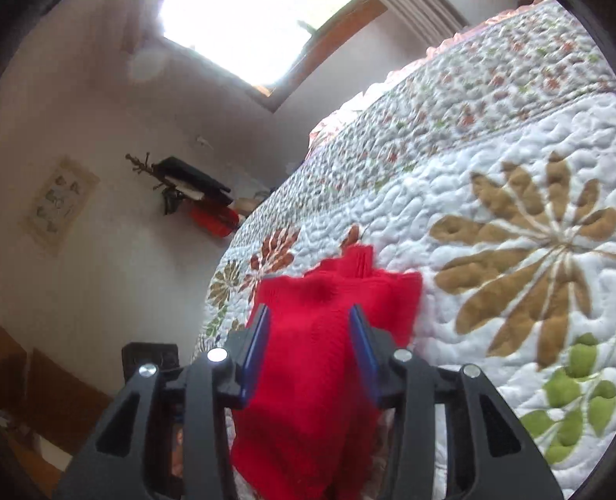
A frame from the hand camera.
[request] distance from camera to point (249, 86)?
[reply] 172.7 centimeters
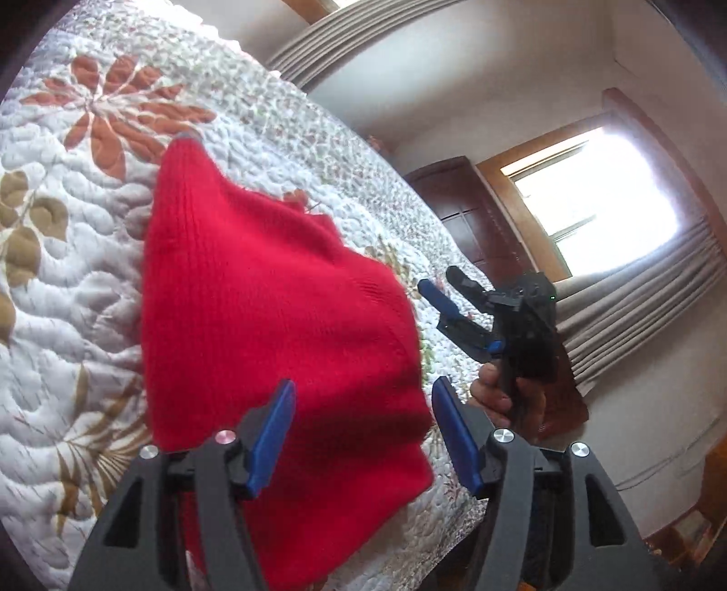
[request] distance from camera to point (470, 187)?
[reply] 159.8 centimeters
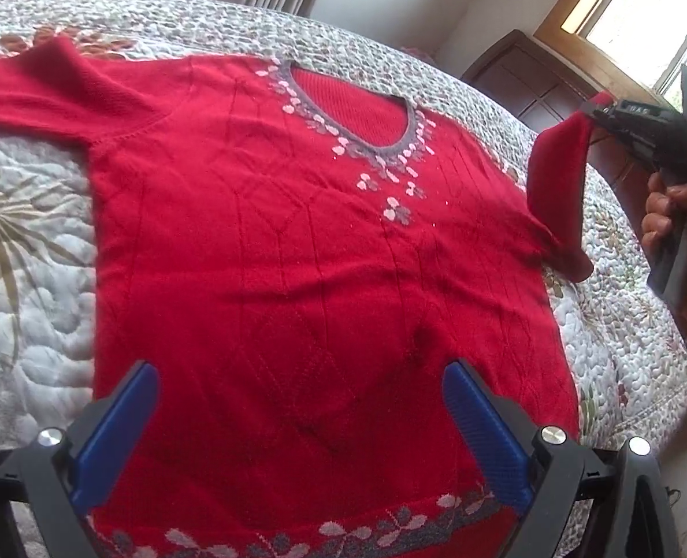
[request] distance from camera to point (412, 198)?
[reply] 31.1 centimeters
